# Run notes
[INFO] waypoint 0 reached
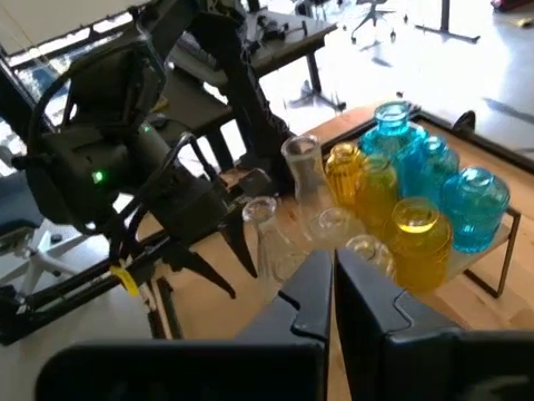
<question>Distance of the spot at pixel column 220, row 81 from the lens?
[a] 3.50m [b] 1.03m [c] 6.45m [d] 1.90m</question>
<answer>[b] 1.03m</answer>
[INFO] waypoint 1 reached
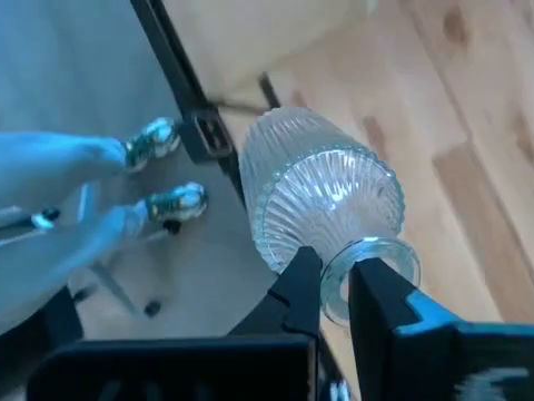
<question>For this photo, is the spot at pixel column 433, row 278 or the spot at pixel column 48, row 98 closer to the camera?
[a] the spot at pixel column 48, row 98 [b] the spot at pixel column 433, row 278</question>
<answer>[b] the spot at pixel column 433, row 278</answer>
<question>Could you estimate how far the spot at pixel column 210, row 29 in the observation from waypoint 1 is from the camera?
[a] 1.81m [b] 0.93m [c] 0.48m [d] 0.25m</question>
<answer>[d] 0.25m</answer>
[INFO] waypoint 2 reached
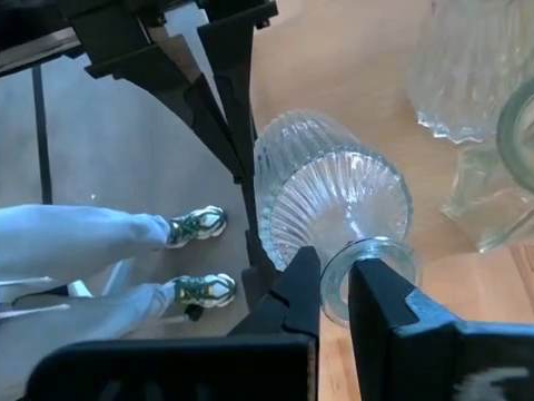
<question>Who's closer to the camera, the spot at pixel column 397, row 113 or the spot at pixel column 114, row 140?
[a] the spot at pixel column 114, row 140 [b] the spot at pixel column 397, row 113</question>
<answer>[b] the spot at pixel column 397, row 113</answer>
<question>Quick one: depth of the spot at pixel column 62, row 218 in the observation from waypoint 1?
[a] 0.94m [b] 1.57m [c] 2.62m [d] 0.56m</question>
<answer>[b] 1.57m</answer>
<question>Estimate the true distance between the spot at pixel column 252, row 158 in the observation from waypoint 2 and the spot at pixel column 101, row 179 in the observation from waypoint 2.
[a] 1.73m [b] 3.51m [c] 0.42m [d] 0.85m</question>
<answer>[a] 1.73m</answer>
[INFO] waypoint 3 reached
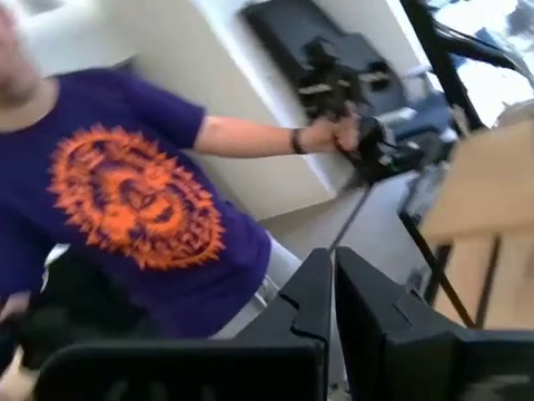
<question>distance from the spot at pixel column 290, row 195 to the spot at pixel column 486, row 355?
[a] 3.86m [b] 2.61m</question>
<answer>[a] 3.86m</answer>
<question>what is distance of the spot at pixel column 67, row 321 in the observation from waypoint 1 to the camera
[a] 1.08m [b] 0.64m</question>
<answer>[a] 1.08m</answer>
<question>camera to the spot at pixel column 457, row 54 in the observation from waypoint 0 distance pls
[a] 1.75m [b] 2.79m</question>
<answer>[b] 2.79m</answer>
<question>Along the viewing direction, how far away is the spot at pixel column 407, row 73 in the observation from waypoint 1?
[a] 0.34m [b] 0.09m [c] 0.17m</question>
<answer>[a] 0.34m</answer>
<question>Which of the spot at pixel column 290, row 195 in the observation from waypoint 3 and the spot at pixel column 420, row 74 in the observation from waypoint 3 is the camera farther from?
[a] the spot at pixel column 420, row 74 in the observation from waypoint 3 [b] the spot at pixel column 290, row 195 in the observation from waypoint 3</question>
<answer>[b] the spot at pixel column 290, row 195 in the observation from waypoint 3</answer>
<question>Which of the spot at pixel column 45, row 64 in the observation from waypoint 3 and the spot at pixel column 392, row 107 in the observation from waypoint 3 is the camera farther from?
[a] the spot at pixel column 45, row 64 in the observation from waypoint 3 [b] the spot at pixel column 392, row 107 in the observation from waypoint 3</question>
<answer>[a] the spot at pixel column 45, row 64 in the observation from waypoint 3</answer>
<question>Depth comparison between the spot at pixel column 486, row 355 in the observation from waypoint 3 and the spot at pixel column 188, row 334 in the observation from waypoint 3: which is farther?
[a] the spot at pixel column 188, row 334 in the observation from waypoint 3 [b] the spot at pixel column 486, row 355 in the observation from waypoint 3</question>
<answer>[a] the spot at pixel column 188, row 334 in the observation from waypoint 3</answer>
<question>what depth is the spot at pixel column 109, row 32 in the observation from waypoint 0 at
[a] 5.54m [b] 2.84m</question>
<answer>[b] 2.84m</answer>
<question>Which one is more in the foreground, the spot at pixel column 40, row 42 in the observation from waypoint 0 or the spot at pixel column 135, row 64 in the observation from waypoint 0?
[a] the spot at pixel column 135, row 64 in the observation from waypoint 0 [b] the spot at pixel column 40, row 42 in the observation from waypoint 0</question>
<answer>[a] the spot at pixel column 135, row 64 in the observation from waypoint 0</answer>
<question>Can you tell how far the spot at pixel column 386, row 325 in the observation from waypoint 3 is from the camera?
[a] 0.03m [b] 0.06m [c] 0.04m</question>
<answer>[b] 0.06m</answer>
